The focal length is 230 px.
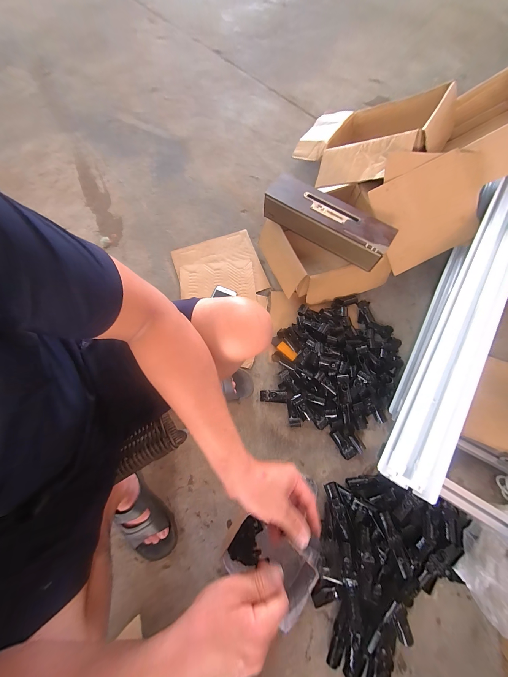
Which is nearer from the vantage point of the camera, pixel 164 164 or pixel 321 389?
pixel 321 389

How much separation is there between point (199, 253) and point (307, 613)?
3.577 feet

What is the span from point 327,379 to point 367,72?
161.3 centimetres

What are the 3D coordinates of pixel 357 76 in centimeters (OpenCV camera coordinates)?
(53.0, -134.8, 118.9)

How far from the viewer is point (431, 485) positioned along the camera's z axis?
48.7cm

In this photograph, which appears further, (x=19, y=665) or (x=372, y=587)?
(x=372, y=587)

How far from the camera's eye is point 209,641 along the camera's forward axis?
0.24m

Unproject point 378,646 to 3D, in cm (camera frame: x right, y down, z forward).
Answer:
(28.6, 70.5, 53.1)

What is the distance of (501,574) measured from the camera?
0.54 metres

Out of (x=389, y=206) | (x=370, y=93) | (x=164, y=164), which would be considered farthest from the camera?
(x=370, y=93)

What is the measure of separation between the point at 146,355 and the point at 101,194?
41.37 inches

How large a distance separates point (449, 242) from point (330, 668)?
1181 mm

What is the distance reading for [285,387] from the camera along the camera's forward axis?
711 mm

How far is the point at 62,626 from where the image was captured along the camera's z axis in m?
0.32

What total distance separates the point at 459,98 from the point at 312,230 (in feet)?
2.85

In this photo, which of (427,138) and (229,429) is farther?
(427,138)

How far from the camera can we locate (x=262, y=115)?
1.08 meters

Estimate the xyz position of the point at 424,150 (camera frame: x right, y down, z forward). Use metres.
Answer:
(0.537, -0.593, 0.729)

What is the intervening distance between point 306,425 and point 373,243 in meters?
0.55

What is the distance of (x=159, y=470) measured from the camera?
2.192ft

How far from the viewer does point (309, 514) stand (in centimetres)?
33.3

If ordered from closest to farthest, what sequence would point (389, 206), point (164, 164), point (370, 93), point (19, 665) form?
point (19, 665)
point (389, 206)
point (164, 164)
point (370, 93)

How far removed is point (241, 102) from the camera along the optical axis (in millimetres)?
1122
